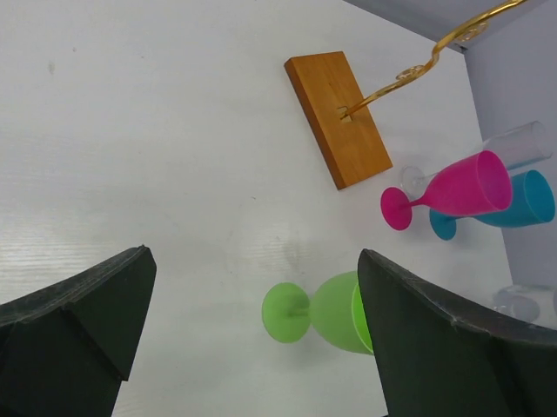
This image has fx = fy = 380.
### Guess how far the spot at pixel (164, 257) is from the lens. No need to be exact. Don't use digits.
Forty-two centimetres

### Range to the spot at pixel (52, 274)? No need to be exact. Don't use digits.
Thirty-five centimetres

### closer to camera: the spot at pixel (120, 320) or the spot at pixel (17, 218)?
The spot at pixel (120, 320)

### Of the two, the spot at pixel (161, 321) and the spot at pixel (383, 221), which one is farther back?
The spot at pixel (383, 221)

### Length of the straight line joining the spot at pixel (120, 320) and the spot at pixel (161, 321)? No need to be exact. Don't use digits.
Thirty-one centimetres

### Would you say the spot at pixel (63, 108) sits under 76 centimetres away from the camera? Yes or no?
Yes

